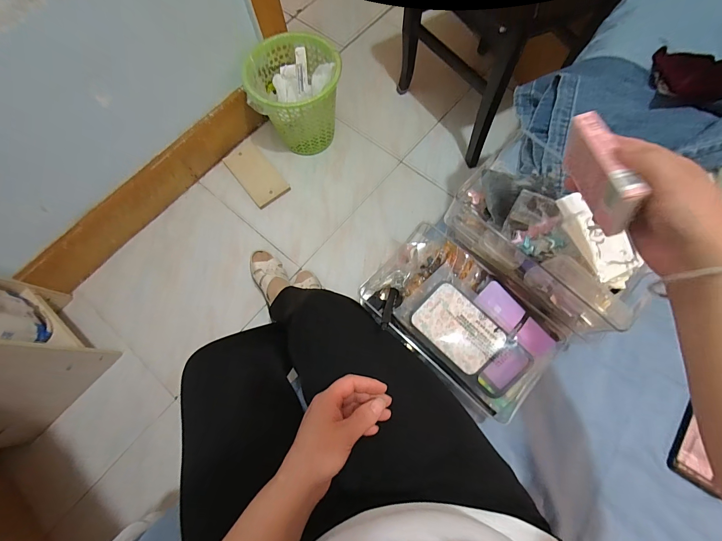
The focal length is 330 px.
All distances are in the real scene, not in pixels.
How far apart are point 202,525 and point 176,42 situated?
1.072 m

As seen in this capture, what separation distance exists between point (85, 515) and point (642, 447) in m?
1.208

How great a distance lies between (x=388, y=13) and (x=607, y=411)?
1.624m

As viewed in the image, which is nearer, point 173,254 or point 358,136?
point 173,254

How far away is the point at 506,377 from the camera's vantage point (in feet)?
1.491

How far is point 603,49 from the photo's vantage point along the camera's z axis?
2.297 feet

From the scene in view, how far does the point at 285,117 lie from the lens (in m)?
0.967

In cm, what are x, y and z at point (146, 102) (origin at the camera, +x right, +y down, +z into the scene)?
(-61.4, -48.0, 94.0)

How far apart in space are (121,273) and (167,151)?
405mm

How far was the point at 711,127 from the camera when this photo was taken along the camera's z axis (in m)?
0.486

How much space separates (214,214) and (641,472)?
116.2cm

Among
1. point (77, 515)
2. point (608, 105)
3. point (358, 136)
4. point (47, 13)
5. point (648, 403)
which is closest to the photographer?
point (648, 403)

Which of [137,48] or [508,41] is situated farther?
[137,48]

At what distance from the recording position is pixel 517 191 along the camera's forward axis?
17.32 inches

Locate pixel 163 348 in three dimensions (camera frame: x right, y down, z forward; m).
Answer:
(-0.580, 0.228, 0.965)

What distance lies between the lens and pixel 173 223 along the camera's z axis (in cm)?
107.8

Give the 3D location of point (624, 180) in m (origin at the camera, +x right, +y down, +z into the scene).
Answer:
(0.208, -0.071, 0.260)

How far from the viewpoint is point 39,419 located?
2.737ft

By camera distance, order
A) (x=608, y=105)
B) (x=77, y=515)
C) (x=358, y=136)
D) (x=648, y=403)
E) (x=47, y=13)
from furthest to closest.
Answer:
1. (x=358, y=136)
2. (x=77, y=515)
3. (x=47, y=13)
4. (x=608, y=105)
5. (x=648, y=403)

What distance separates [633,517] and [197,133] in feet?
4.308

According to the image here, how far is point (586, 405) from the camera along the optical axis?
47.5 cm

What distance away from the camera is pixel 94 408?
2.978 feet
